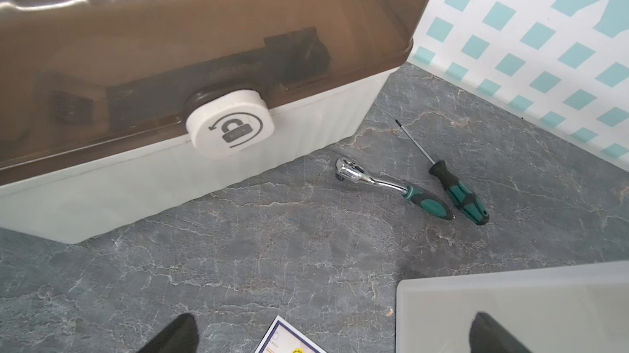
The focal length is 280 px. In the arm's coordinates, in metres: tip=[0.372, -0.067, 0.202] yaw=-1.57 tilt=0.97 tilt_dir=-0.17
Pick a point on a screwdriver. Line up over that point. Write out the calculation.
Screwdriver: at (466, 201)
Where the gripper would land: (280, 327)
Offset right in the picture ≈ 0.207 m
Offset up in the picture ≈ 0.126 m
Picture right, in the arm's axes = (cos(yaw), sin(yaw)) = (cos(-1.57), sin(-1.57)) = (0.001, -1.000)
Picture up, in the arm's axes = (-sin(yaw), cos(yaw)) = (1.000, 0.001)
Move = offset right × picture right + offset up × picture up = 0.207 × (0.001, -1.000) + 0.126 × (1.000, 0.001) = (0.126, -0.207) m
Goal = tip + move = (0.372, -0.067) + (0.126, -0.207) = (0.498, -0.274) m
Length of the move = √(0.126² + (-0.207)²) = 0.242 m
Lined up to begin with (within 0.02 m)? 0.242 ≥ 0.02, so no
